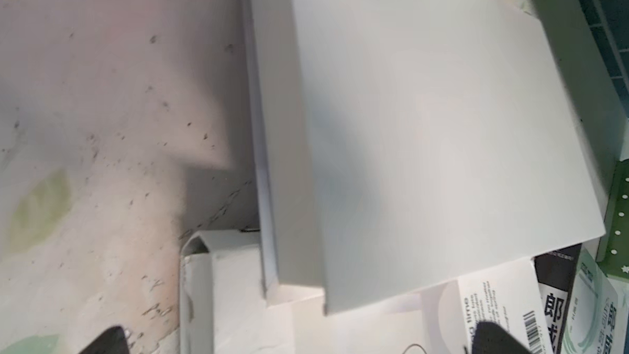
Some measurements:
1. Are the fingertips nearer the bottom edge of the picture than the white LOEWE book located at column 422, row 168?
yes
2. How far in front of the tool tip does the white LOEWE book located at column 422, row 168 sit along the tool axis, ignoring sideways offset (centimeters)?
about 7.2 cm
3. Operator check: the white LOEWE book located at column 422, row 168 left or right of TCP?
right
